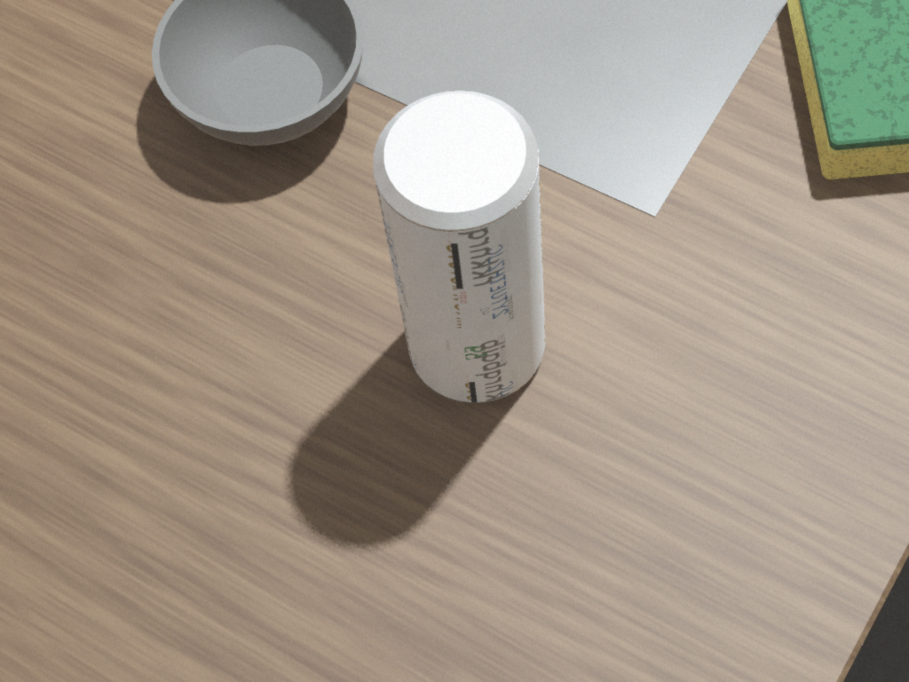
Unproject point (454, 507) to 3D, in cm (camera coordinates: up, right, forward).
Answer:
(-6.2, 0.0, 60.9)

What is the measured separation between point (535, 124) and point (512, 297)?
0.476 ft

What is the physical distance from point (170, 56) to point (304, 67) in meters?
0.06

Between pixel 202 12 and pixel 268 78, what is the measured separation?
0.127 feet

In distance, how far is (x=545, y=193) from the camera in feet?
2.20

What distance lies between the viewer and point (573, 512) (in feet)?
1.98

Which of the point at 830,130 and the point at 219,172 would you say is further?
the point at 219,172

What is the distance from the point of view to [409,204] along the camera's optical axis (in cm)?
51.4

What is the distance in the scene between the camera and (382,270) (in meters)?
0.66

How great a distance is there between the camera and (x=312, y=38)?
0.70 metres

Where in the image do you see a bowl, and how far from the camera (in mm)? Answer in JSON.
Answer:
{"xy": [257, 65], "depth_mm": 704}

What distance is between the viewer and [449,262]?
530mm

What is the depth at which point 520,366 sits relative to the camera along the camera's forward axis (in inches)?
24.01

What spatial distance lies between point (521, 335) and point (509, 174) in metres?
0.09

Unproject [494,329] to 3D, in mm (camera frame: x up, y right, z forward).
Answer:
(4, 14, 574)

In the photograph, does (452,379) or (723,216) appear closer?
(452,379)

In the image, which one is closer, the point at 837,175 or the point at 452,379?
the point at 452,379

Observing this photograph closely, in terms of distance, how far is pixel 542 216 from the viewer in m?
0.67
